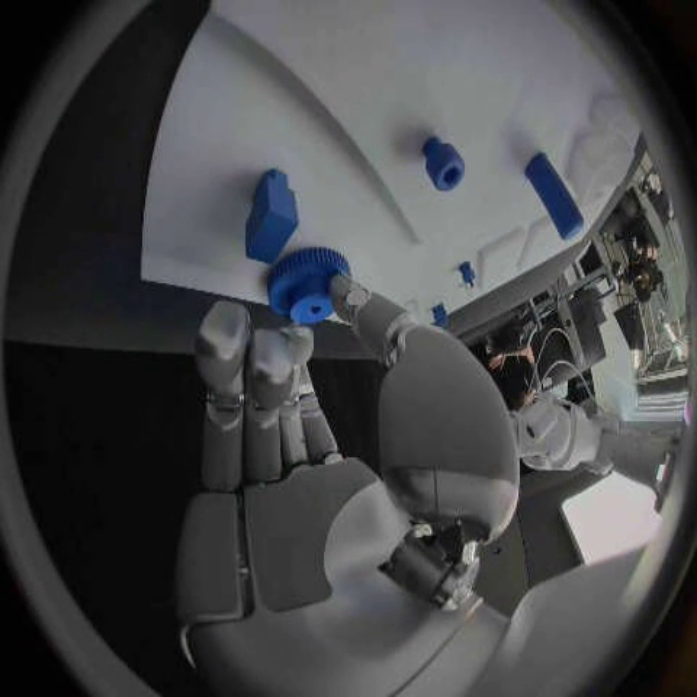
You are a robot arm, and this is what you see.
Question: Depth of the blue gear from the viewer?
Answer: 12 centimetres or so.

